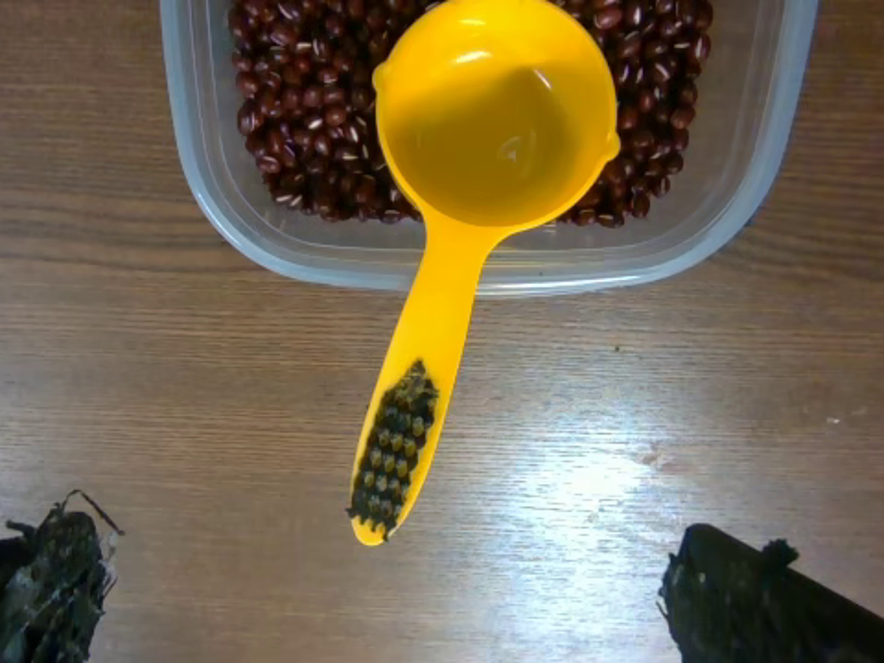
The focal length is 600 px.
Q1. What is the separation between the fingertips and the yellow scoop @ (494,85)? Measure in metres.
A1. Approximately 0.125 m.

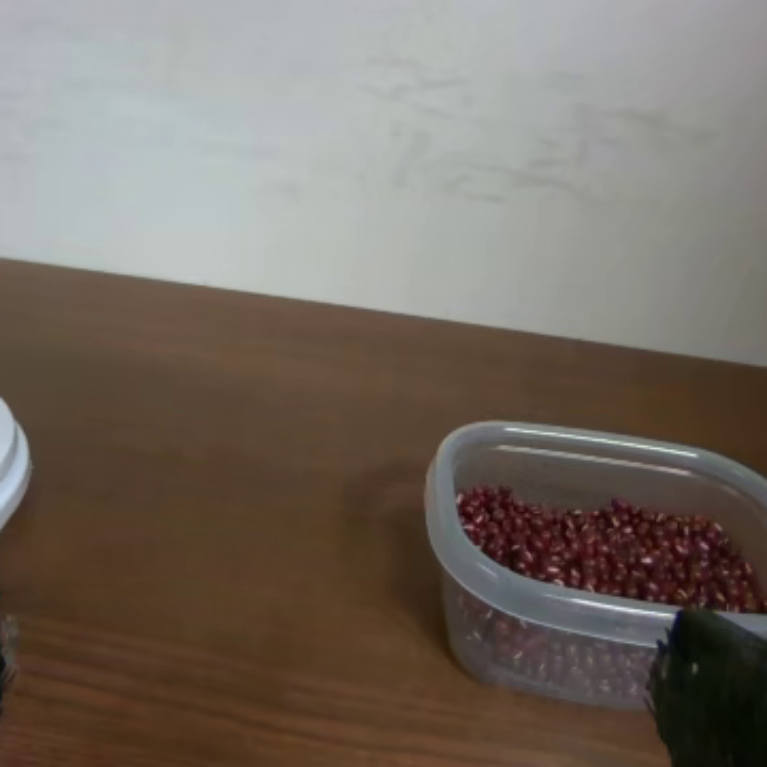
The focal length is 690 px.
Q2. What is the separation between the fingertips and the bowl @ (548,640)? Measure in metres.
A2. Approximately 0.194 m.

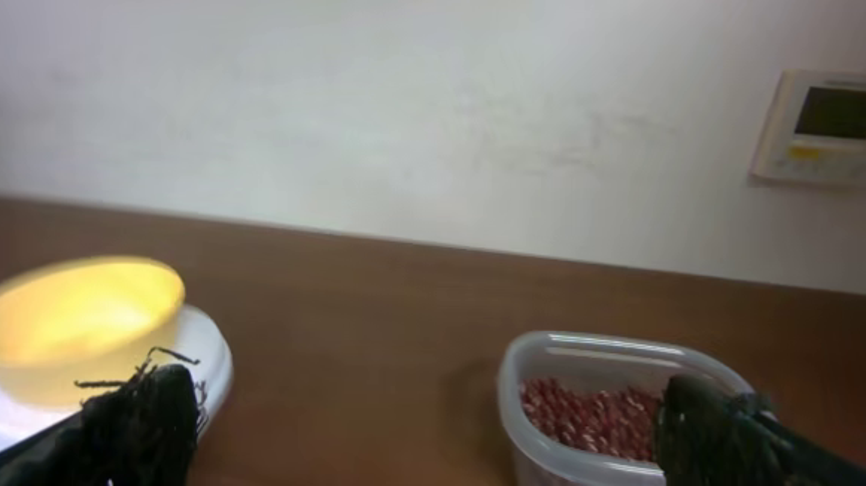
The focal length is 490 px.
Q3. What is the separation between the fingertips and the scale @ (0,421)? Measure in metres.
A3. Approximately 0.330 m.

